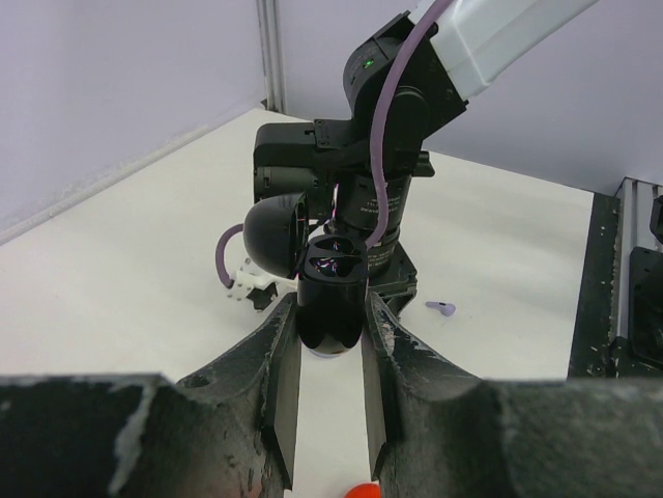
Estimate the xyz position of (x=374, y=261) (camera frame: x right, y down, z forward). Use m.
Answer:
(0.031, 0.012, 0.346)

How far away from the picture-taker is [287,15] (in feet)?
2.70

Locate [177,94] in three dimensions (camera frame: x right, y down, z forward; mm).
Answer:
(-290, -277, 727)

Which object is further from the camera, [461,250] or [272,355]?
[461,250]

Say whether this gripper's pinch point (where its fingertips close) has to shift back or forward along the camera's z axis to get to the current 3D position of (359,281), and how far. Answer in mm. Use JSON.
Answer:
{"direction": "back", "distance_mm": 28}

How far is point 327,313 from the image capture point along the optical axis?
0.396 ft

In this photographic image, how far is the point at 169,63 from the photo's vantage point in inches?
27.21

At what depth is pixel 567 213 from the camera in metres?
0.61

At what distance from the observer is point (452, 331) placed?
443 millimetres

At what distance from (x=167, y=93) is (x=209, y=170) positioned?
0.16 m

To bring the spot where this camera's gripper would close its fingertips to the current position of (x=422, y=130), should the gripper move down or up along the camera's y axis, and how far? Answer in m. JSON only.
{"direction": "up", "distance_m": 0.095}

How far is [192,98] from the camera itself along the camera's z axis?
758 millimetres

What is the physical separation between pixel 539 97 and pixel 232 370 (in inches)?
29.99

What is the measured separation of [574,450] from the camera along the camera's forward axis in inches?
1.21

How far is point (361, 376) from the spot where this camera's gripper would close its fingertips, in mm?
275

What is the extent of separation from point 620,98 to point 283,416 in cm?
76.1

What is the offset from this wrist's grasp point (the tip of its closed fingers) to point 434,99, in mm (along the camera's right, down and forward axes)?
(63, -112, 103)

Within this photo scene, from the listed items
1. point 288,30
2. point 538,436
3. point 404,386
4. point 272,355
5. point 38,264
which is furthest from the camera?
point 288,30

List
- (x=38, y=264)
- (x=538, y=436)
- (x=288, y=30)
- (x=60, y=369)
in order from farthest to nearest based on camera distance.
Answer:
(x=288, y=30) → (x=38, y=264) → (x=60, y=369) → (x=538, y=436)

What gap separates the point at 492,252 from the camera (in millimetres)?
543

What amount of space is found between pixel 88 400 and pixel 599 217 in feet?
2.37

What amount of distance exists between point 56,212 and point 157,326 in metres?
0.30

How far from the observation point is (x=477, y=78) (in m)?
0.25

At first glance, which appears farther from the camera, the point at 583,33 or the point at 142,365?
the point at 583,33

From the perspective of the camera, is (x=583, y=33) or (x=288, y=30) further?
(x=288, y=30)

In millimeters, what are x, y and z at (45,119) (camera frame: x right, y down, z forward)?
(-403, -176, 550)

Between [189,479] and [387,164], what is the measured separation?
0.832 feet
